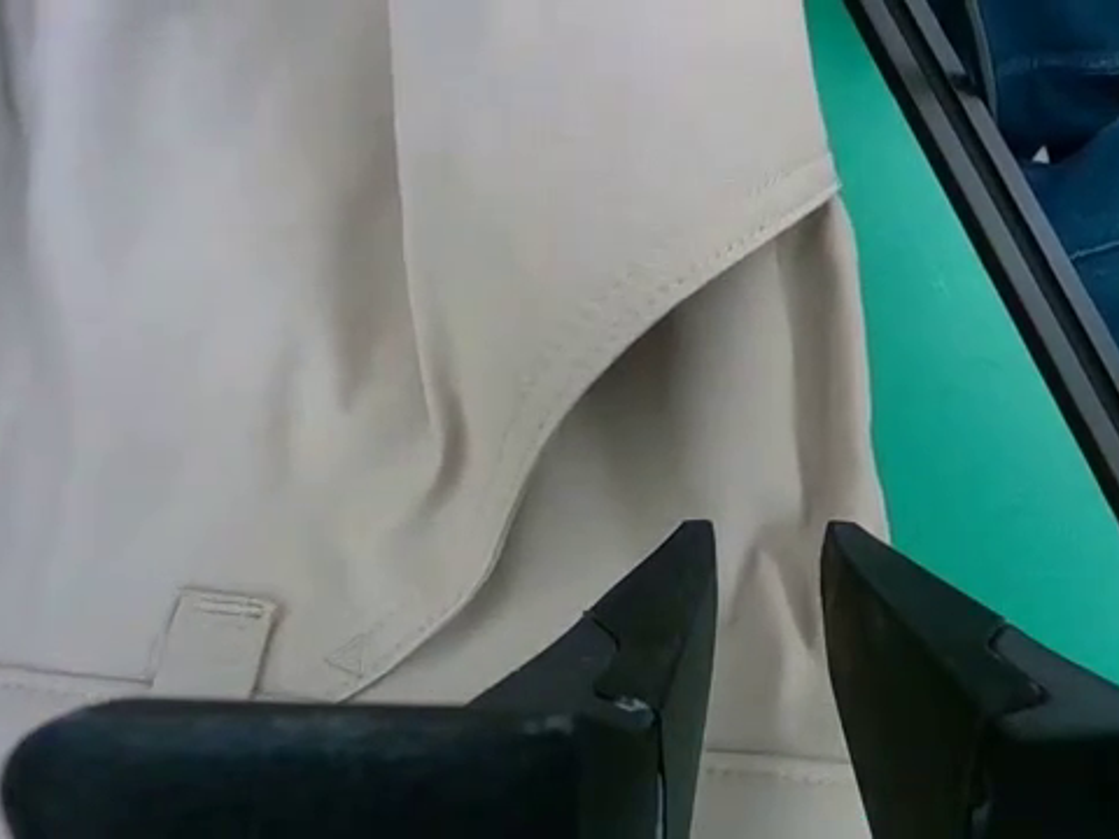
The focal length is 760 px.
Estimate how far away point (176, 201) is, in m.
0.161
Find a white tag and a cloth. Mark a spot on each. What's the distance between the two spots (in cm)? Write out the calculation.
White tag: pixel (220, 628), depth ≈ 14.3 cm
Cloth: pixel (392, 318), depth ≈ 16.2 cm
Difference across the image ≈ 6.7 cm
Depth difference = 16.2 - 14.3 = 1.9 cm
Total distance = √(difference across the image² + depth difference²) = √(6.7² + 1.9²) = 7.0 cm
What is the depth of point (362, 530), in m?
0.150
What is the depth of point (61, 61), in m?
0.161
